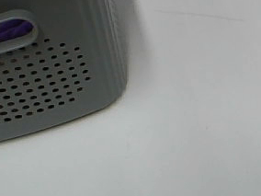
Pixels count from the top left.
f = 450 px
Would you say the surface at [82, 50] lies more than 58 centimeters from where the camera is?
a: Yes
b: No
b
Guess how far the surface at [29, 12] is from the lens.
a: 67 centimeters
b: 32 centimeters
b
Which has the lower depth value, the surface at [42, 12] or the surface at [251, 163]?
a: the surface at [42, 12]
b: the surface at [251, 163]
a
